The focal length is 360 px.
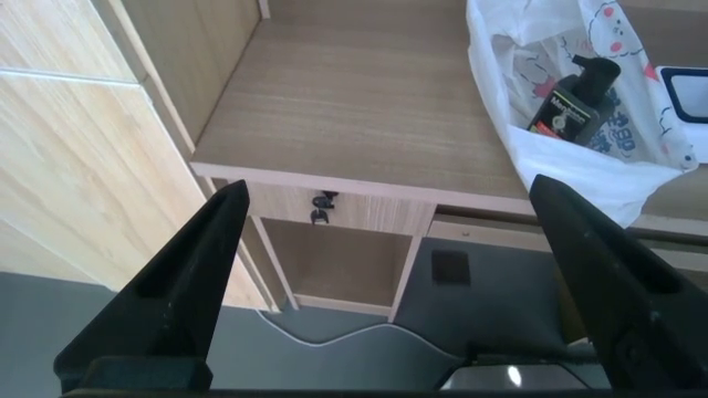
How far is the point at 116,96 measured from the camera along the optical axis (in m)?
0.378

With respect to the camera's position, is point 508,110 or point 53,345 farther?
point 53,345

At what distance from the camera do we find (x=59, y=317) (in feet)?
3.437

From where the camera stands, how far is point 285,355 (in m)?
0.986

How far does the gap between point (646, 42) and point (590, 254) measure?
0.735 metres

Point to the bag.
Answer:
[530,122]

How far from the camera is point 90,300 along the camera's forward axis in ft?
3.535

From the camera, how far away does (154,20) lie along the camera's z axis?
35.7cm

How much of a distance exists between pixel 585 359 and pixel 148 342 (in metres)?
1.226

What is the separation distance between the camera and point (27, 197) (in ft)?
1.957

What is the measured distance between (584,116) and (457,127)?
0.492 ft

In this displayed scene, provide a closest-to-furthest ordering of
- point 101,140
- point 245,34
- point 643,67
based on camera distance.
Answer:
point 643,67 → point 101,140 → point 245,34

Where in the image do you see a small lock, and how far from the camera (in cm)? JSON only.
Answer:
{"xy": [322, 203], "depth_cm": 48.1}

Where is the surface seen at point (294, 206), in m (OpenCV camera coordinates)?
(-0.081, 0.000, 0.524)

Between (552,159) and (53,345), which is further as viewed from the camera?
(53,345)

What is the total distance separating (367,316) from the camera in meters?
1.048

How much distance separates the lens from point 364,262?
0.999 meters

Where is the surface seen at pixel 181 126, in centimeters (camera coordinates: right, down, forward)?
(-20.1, -9.5, 43.2)

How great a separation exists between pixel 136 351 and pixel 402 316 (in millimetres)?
1037
